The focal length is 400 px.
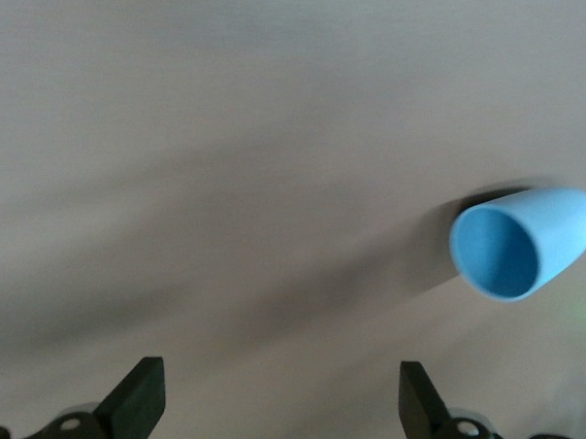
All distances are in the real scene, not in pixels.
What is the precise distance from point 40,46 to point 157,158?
65mm

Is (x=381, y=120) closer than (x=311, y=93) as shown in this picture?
No

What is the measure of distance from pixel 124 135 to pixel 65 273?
7.9 centimetres

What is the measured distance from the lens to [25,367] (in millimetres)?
218

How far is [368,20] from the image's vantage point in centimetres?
22.8

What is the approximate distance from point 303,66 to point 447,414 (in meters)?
0.18

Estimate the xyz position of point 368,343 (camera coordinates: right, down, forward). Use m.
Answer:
(0.064, 0.104, 0.330)

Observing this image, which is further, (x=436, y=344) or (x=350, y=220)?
(x=436, y=344)

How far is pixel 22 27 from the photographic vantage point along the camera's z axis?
0.17m

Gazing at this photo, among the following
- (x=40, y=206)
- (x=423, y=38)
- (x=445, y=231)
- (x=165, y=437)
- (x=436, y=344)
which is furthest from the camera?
(x=436, y=344)

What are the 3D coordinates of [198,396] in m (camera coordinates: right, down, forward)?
(-0.065, 0.123, 0.274)

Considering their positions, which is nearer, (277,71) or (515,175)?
(277,71)

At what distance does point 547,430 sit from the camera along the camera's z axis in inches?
22.58

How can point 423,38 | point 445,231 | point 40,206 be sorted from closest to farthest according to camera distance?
point 40,206
point 423,38
point 445,231

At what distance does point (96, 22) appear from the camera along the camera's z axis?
177 millimetres

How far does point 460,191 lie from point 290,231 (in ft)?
0.48

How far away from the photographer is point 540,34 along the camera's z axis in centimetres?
28.5

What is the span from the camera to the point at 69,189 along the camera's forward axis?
19.6 cm

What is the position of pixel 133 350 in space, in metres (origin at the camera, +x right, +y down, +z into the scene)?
(-0.096, 0.080, 0.241)

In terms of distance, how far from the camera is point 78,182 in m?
0.20

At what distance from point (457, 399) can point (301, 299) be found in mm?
269

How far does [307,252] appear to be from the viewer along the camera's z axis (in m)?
0.27

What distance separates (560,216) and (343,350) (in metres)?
0.19
